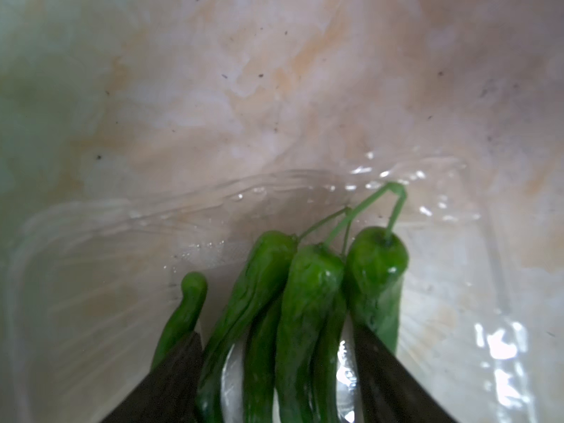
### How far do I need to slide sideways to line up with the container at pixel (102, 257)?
8.3 cm left or so.

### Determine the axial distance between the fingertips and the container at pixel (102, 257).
Around 2.9 cm to go.

